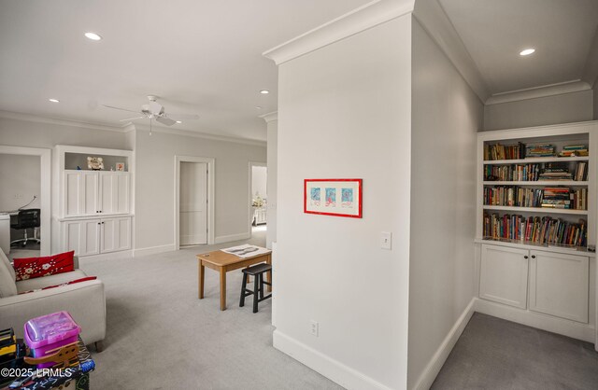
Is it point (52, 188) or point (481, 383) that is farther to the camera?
point (52, 188)

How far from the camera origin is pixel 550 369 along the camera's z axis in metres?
2.38

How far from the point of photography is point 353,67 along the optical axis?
82.7 inches

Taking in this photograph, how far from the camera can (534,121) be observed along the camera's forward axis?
3.55 m

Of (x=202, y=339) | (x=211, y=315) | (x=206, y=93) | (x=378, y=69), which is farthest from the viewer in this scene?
(x=206, y=93)

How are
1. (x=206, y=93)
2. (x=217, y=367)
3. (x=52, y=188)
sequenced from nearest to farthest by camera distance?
(x=217, y=367) < (x=206, y=93) < (x=52, y=188)

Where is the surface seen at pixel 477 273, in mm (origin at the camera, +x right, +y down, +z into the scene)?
(2128, 939, 3465)

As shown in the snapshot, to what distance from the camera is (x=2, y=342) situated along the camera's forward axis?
139 centimetres

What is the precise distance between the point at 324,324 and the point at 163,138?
18.2 feet

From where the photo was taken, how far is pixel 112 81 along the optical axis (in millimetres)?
3520

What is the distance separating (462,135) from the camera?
296 cm

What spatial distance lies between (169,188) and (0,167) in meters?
3.53

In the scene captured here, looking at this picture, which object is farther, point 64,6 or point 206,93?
point 206,93

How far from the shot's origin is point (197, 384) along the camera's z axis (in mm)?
2158

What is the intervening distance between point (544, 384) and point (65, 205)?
690 centimetres

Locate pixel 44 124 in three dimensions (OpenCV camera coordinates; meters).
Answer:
(-4.67, -1.29, 5.34)

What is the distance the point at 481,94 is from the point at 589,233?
1.84 m

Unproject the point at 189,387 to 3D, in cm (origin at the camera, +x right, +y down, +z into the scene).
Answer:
(-80, 141, 213)

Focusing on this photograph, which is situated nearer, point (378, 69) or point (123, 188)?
point (378, 69)

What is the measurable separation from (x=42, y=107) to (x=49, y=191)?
154cm

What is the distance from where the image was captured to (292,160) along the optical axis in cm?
255

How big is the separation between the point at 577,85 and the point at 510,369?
308 centimetres

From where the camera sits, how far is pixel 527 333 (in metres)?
2.97
